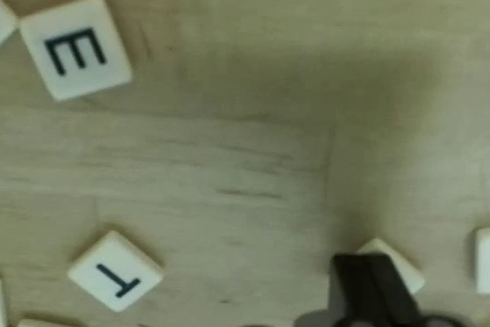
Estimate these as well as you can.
Prompt: Give me the width of the tile seen at 70,37, please. Answer in m. Number only.
Response: 0.019

Prompt: At what distance from the camera does the tile seen at 70,37 appear? Answer in m. Number only.
Response: 0.139

